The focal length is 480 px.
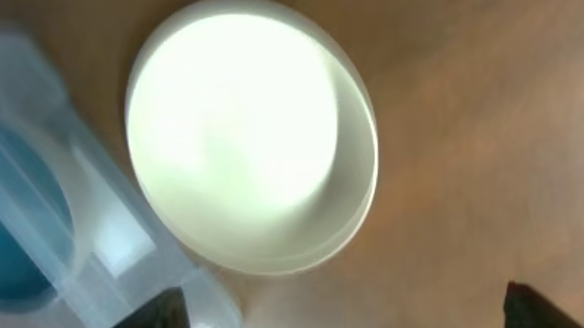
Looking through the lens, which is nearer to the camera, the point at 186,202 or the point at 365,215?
the point at 365,215

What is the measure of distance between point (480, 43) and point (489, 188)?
0.111 metres

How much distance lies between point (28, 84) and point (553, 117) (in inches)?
17.09

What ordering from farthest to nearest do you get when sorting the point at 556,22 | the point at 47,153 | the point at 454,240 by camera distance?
the point at 47,153 > the point at 454,240 > the point at 556,22

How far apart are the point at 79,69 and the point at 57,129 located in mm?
58

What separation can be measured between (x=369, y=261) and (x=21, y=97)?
32.5 cm

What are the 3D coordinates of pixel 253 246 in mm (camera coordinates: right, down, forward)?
(-33, 75, 443)

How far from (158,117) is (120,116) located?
0.071m

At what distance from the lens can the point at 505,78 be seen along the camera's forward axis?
0.327 m

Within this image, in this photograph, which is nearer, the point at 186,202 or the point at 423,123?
the point at 423,123

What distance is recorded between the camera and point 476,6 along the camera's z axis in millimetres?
318

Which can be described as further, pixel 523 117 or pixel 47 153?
pixel 47 153

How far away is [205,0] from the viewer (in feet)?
1.267

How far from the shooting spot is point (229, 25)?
1.164 ft

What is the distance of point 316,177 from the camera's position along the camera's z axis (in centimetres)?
40.1

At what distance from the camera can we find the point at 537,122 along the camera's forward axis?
1.079 ft

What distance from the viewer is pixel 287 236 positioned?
43.0 cm

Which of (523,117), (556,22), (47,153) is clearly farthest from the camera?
(47,153)

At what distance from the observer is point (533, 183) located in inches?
13.52

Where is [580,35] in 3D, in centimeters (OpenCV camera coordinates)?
(19.7, -8.7, 30.2)

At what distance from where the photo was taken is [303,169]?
402mm

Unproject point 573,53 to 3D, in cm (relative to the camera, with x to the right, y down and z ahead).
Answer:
(19.4, -7.6, 30.7)

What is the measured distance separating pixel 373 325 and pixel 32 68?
0.387m
